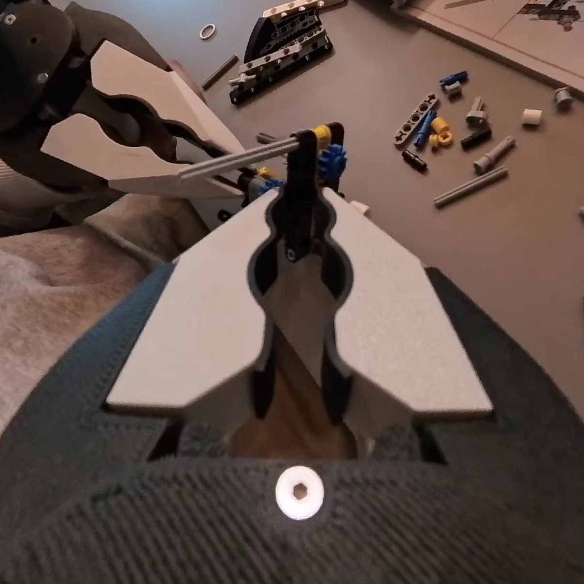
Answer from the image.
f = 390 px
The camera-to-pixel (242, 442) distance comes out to 240 mm.
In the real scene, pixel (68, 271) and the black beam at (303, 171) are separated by 204 mm, point to point.
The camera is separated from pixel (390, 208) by 216 mm.
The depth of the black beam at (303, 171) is 133 mm.
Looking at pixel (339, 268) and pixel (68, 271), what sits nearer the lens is pixel (339, 268).
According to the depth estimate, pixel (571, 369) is 169 mm from the camera.
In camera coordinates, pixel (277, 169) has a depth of 245 mm.
